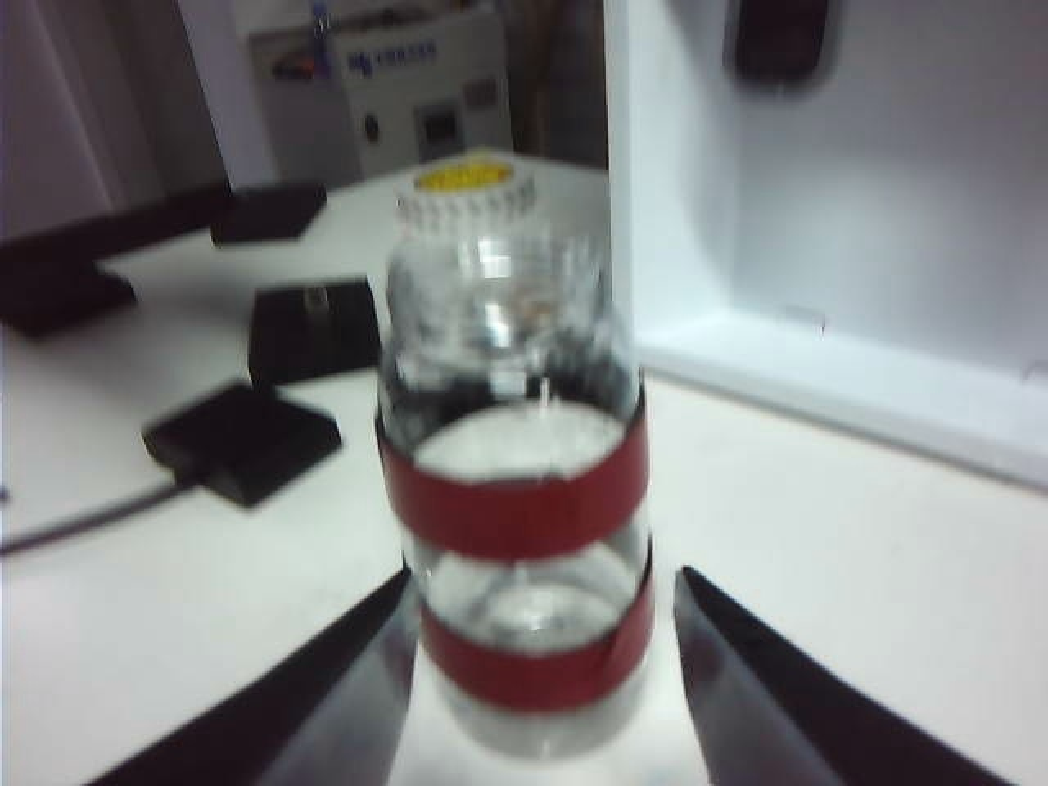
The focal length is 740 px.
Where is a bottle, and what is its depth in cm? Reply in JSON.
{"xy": [514, 442], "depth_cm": 14.9}
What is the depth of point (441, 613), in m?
0.173
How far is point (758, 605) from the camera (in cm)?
23.2
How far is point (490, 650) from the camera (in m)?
0.172
